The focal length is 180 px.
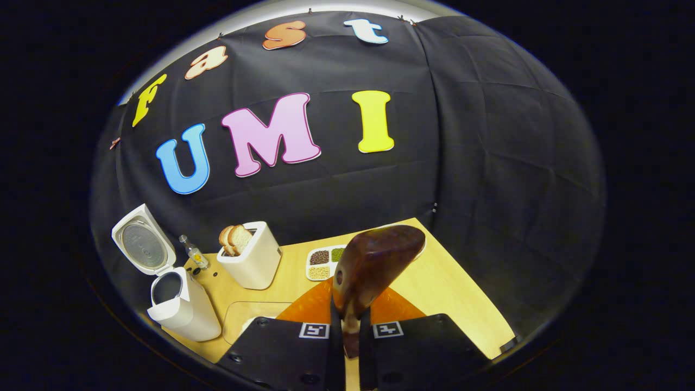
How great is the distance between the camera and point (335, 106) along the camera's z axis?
580mm

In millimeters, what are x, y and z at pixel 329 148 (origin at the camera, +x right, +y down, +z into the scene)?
(-74, -224, 645)

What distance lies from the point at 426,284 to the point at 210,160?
89.1cm

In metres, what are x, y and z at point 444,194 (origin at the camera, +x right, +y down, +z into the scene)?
(0.518, -0.033, 0.831)

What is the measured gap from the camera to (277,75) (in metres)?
0.467

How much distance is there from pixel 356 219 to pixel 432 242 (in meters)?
0.379

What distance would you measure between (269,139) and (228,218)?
427 millimetres

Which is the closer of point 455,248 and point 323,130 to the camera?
point 323,130

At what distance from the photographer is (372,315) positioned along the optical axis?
77mm

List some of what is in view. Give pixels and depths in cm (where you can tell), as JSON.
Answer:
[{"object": "wooden spoon", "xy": [374, 266], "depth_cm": 6.3}, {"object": "clear rice container", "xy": [244, 317]}]

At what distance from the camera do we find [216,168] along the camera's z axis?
543mm

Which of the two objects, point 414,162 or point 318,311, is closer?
point 318,311

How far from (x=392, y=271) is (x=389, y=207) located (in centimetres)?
78.1

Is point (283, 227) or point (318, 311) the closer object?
point (318, 311)

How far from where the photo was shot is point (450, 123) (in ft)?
2.159

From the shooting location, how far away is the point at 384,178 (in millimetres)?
759

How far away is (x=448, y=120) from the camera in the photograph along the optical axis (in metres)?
0.661

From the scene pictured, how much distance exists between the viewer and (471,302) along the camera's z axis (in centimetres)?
27.1
